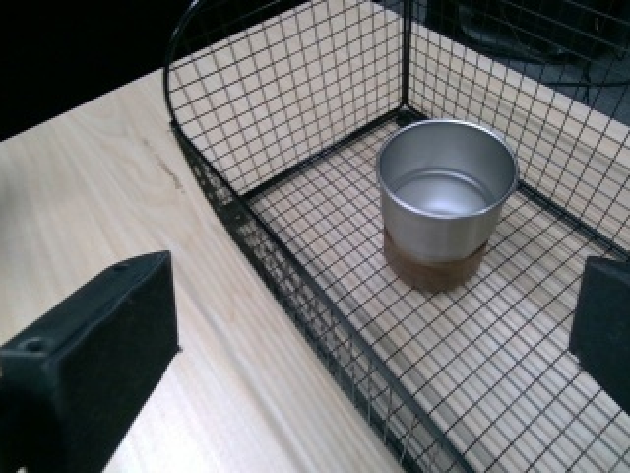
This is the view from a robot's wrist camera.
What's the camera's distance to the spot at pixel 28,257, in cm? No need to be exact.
36 cm

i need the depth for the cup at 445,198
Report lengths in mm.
281 mm

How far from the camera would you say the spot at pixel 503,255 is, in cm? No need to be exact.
30 cm

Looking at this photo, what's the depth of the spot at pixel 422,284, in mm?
284 mm

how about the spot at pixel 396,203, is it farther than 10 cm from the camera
yes

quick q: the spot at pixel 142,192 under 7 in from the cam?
no

